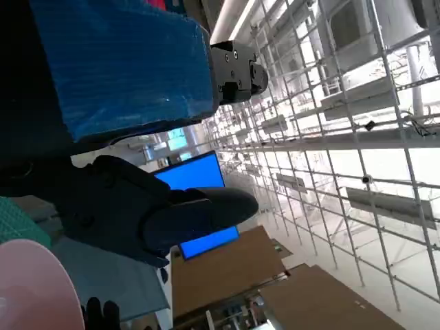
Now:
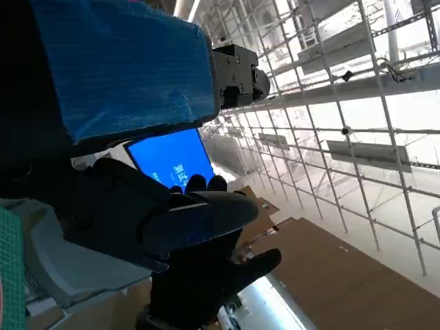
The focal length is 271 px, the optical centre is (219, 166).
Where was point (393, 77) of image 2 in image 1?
[417, 130]
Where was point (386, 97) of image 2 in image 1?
[410, 149]
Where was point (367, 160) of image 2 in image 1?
[388, 211]
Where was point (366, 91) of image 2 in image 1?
[388, 141]
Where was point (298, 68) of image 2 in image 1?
[321, 114]
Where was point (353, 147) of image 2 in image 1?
[374, 197]
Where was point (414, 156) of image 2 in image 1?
[438, 212]
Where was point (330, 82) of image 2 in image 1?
[352, 130]
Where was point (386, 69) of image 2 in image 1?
[410, 123]
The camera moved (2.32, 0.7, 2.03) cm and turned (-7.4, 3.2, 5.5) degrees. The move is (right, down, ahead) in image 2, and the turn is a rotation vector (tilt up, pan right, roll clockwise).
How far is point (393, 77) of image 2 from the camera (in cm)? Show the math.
Match in image 1: (417, 130)
Lens distortion: small
Without the rotation = (417, 130) rotated by (7.4, -3.2, -5.5) degrees = (394, 78)
Disparity in x = 394 - 393 = 1 px, too small to triangulate
Estimated depth ≈ 215.1 cm
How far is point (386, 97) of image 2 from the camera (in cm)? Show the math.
Match in image 1: (410, 149)
Lens distortion: small
Without the rotation = (410, 149) rotated by (7.4, -3.2, -5.5) degrees = (388, 97)
Disparity in x = 388 - 386 = 2 px, too small to triangulate
Estimated depth ≈ 238.3 cm
